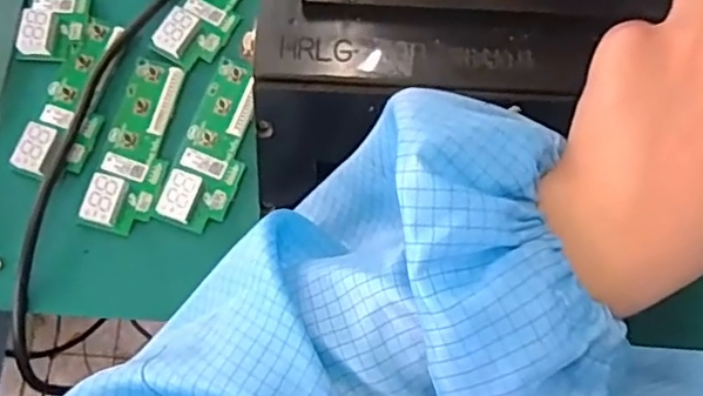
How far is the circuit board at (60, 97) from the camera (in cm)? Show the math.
Edges: (114, 26), (38, 178)
True size: about 9.6 cm
Size in the image = sqrt((114 - 38)^2 + (178 - 26)^2) = 170 px
Focal length: about 690 px
Distance = focal length * true size / size in the image = 690 * 9.6 / 170 = 39.0 cm
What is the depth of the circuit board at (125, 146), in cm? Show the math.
Edges: (165, 60), (105, 229)
True size: about 10.0 cm
Size in the image = sqrt((165 - 105)^2 + (229 - 60)^2) = 179 px
Distance = focal length * true size / size in the image = 690 * 10.0 / 179 = 38.5 cm
